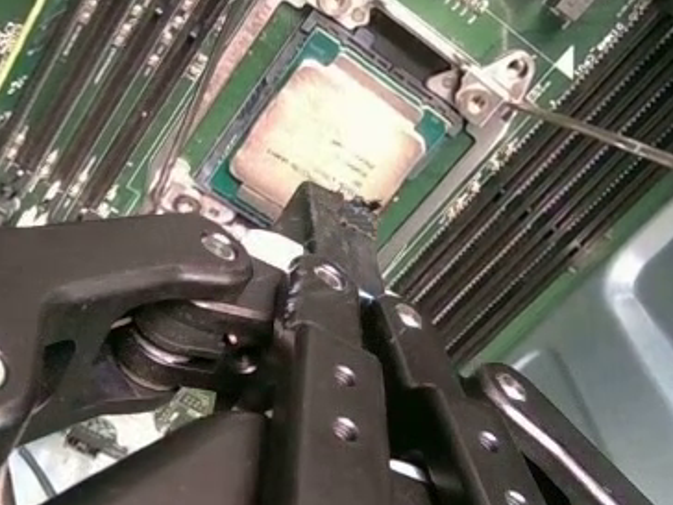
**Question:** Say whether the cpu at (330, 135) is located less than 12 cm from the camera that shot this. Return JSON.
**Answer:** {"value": false}

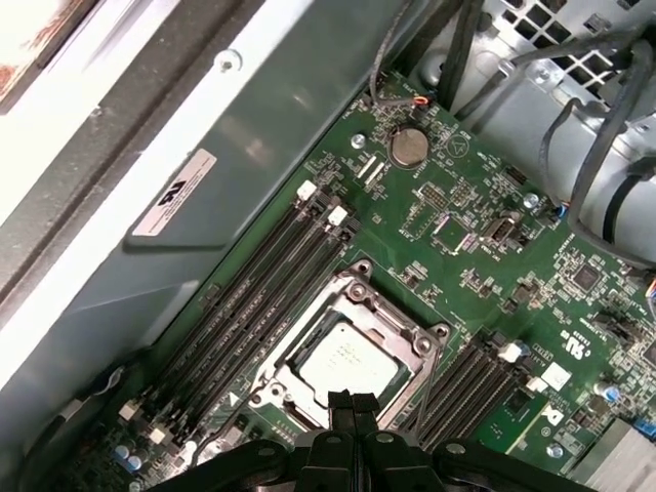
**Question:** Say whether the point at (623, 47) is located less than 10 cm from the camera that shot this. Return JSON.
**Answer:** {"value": false}

